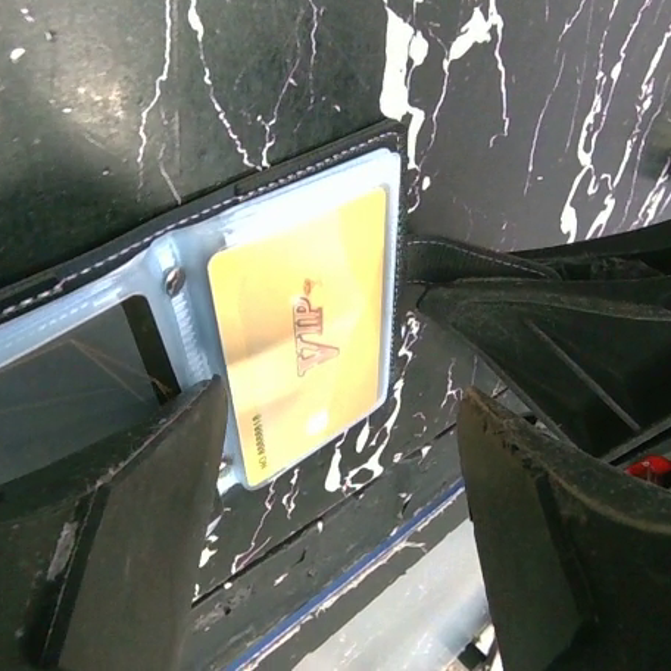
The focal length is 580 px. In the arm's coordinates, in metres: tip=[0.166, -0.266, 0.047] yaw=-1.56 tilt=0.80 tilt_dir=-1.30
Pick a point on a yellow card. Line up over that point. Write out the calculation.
Yellow card: pixel (299, 296)
Where the gripper would land: (289, 357)
Gap right in the picture: about 0.005 m
Gap up in the picture: about 0.018 m
Picture right, in the arm's axes = (cos(yaw), sin(yaw)) = (cos(-1.56), sin(-1.56)) = (0.011, -1.000)
Picture up, in the arm's axes = (-sin(yaw), cos(yaw)) = (1.000, 0.011)
Move = gap right * picture right + gap up * picture up = 0.005 * (0.011, -1.000) + 0.018 * (1.000, 0.011) = (0.018, -0.005) m
Goal = tip + move = (0.166, -0.266) + (0.018, -0.005) = (0.184, -0.271) m
Distance to move = sqrt(0.018^2 + (-0.005)^2) = 0.019 m
Lined up before moving (within 0.02 m)? 0.019 < 0.02, so yes
